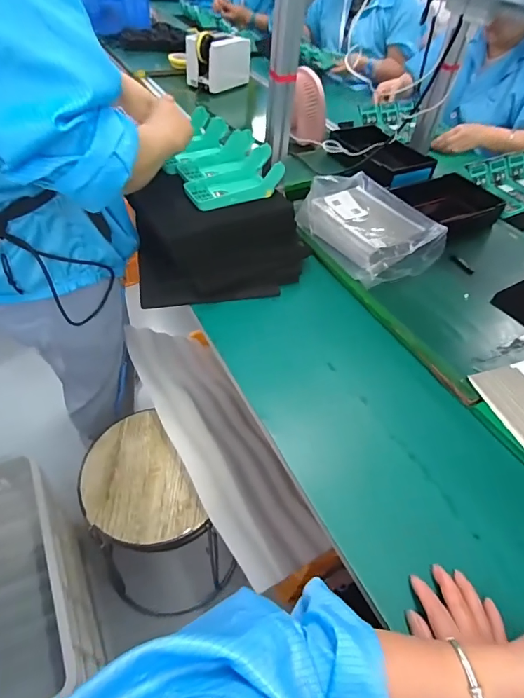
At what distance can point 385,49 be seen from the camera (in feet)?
5.56

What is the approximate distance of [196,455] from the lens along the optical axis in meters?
0.77

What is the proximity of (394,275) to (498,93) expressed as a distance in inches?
37.16

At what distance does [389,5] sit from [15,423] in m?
2.15

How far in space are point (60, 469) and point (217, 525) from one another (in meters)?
1.16

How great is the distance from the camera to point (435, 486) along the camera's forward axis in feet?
1.73

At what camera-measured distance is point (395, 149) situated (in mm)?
1139

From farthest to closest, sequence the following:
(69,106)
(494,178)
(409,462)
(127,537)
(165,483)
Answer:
1. (494,178)
2. (165,483)
3. (127,537)
4. (409,462)
5. (69,106)

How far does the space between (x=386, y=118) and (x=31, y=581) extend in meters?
1.60

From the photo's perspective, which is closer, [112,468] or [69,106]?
[69,106]

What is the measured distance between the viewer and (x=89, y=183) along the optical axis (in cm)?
46.0

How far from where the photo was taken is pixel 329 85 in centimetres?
153.1

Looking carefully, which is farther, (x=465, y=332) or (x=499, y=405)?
(x=465, y=332)

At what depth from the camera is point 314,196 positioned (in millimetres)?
853

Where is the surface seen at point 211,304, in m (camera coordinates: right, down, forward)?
(-0.089, -0.077, 0.710)

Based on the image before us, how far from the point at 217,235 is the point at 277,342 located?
21.4 centimetres

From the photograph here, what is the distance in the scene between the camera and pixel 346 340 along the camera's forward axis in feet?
2.23

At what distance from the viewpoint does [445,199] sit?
1.01 metres

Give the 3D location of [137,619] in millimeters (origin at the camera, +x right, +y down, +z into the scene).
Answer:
(-336, 729, 1076)

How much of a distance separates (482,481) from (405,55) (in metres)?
1.81

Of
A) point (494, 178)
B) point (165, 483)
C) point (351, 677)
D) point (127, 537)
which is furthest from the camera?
point (494, 178)

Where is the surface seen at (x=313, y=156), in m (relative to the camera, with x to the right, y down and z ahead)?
(0.139, -0.518, 1.108)

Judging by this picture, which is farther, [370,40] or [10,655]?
[370,40]
